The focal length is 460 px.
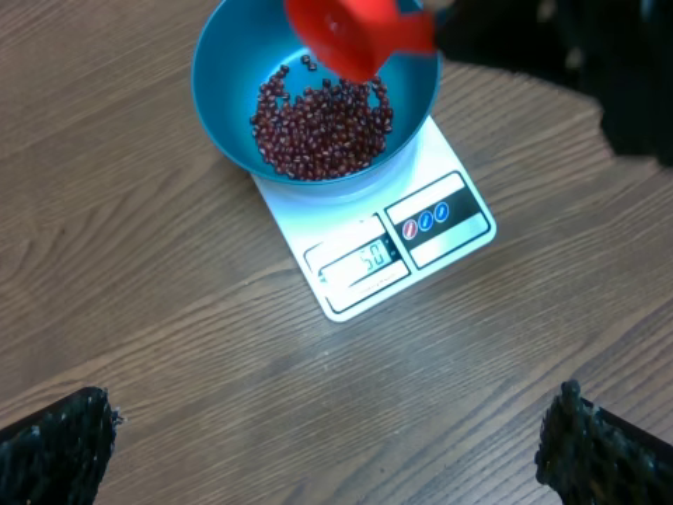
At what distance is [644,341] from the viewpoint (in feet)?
1.145

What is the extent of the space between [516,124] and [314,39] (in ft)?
0.683

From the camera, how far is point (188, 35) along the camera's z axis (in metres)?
0.437

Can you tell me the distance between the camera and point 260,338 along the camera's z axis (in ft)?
1.218

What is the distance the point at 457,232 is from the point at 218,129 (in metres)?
0.196

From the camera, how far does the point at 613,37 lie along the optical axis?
10.9cm

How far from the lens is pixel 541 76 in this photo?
0.170 meters

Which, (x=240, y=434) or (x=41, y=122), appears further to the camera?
(x=41, y=122)

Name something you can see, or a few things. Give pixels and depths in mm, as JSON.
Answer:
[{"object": "bowl", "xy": [303, 75], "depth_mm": 371}, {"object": "scale", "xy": [376, 226], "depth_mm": 361}]

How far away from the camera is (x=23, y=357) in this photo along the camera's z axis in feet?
1.257

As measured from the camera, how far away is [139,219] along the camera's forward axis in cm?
40.1

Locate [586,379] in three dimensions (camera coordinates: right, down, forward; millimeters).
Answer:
(192, 97, 347)

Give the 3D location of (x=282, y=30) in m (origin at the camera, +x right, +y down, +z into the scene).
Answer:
(-0.043, -0.176, 0.360)

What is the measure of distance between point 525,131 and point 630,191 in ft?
0.322

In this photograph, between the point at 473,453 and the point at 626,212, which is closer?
the point at 473,453

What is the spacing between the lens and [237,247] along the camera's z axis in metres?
0.389

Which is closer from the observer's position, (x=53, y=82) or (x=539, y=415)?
(x=539, y=415)
